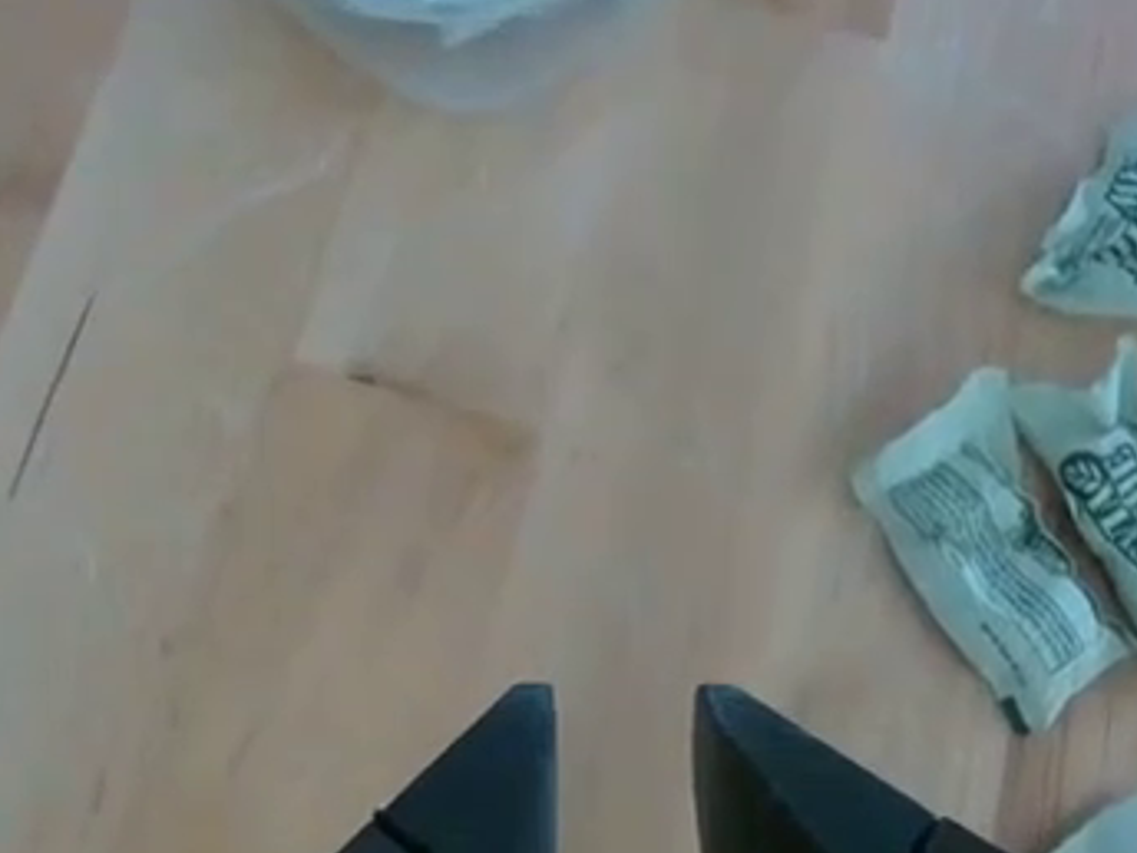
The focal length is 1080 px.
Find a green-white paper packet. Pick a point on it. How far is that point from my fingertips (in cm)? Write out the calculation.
Where the fingertips would meet: at (646, 745), depth ≈ 10.9 cm
Green-white paper packet: at (937, 484), depth ≈ 17.9 cm
Ahead = object depth - fingertip depth = 17.9 - 10.9 = 7.0 cm
Right of the fingertips ≈ 5.5 cm
Down from the fingertips ≈ -3.1 cm
Distance = √(ahead² + right² + down²) = √(7.0² + 5.5² + (-3.1)²) = 9.4 cm
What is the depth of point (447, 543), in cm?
17.5
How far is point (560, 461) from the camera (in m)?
0.179
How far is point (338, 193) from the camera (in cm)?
18.5
